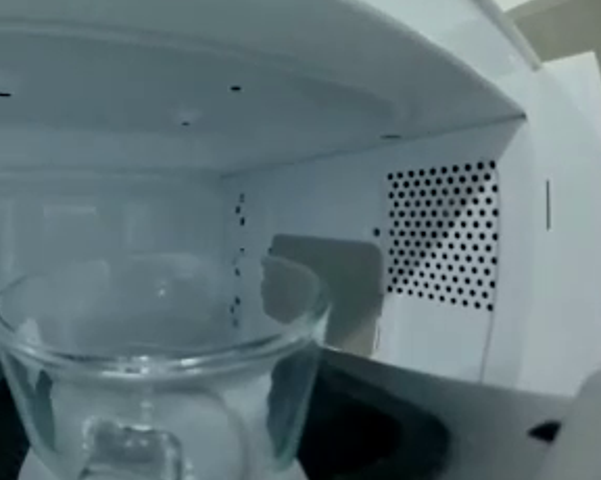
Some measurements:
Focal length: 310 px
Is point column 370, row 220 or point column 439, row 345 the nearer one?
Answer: Point column 439, row 345.
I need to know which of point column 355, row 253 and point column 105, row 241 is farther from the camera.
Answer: Point column 105, row 241.
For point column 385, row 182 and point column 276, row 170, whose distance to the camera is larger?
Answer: Point column 276, row 170.
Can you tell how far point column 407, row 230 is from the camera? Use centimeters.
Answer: 18.1 centimetres.
